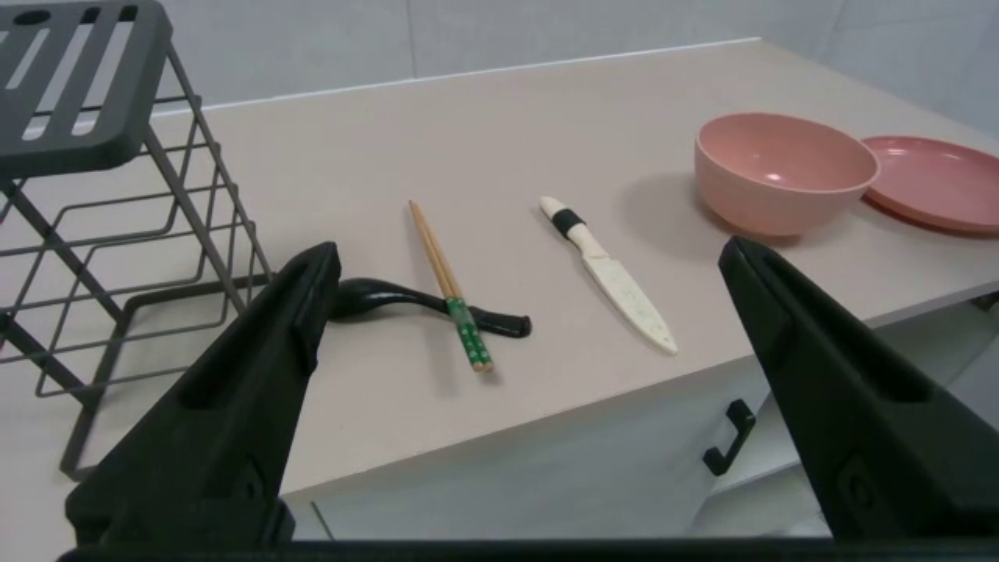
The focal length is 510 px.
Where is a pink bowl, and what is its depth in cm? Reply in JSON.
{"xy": [785, 170], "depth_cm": 50.6}
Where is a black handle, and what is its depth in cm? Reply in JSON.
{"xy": [740, 414], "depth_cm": 44.8}
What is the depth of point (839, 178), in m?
0.464
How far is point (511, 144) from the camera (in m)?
0.612
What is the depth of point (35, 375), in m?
0.360
